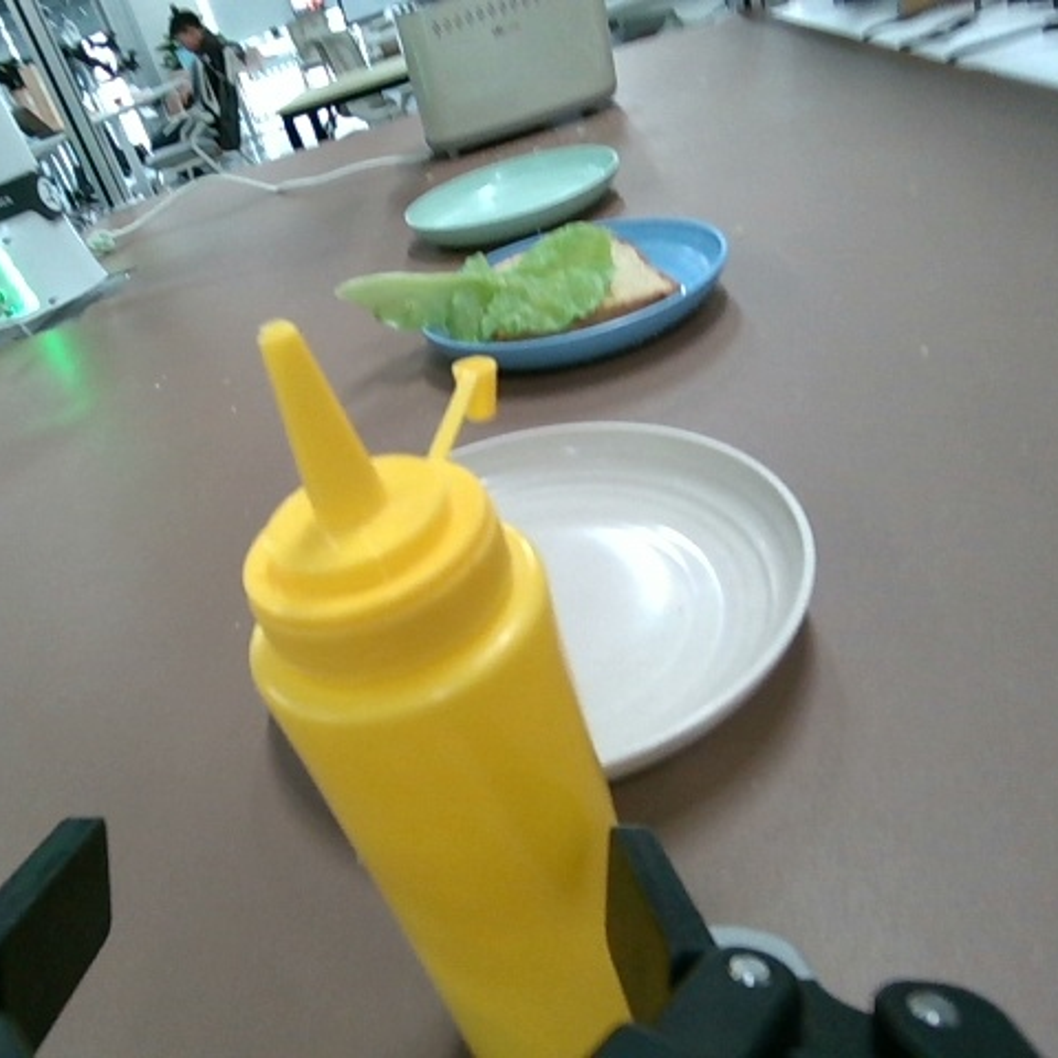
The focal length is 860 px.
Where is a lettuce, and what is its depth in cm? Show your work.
Position in the image: (552, 287)
Endpoints: (384, 323), (611, 266)
Span in pixels = √((611 - 384)² + (323 - 266)²) = 234 px
Real span ≈ 14.4 cm
Depth = focal length · real span / span in pixels = 860 · 14.4 / 234 = 52.9 cm
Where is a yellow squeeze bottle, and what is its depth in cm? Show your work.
Position in the image: (408, 671)
Endpoints: (283, 728), (560, 653)
Span in pixels = √((560 - 283)² + (728 - 653)²) = 287 px
Real span ≈ 4.0 cm
Depth = focal length · real span / span in pixels = 860 · 4.0 / 287 = 12.0 cm
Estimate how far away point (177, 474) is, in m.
0.529
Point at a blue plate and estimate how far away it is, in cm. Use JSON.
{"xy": [688, 252], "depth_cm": 55.4}
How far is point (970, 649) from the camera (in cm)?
26.0
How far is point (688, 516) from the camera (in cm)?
34.0
